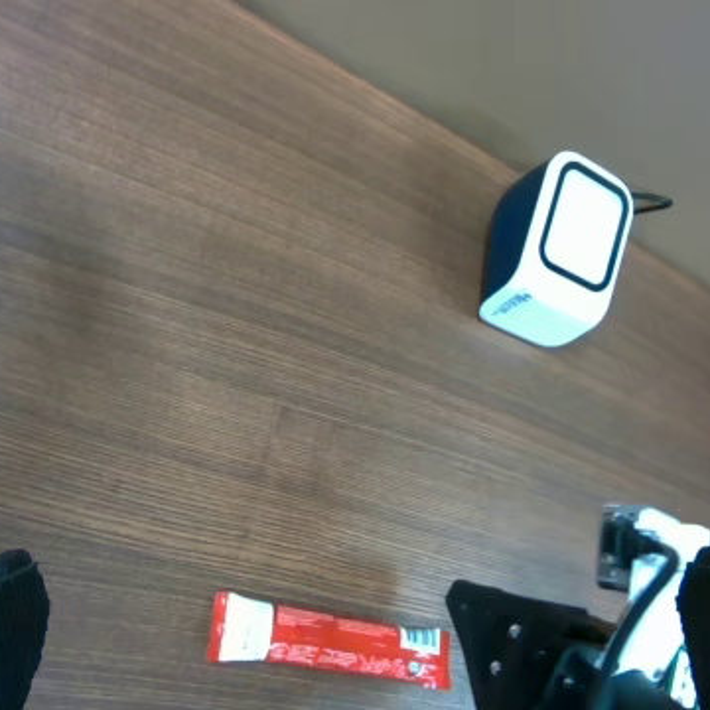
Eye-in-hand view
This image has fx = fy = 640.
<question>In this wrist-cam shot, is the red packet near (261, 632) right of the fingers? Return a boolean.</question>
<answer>false</answer>
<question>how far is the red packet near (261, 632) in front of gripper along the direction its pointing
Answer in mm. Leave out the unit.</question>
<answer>176</answer>
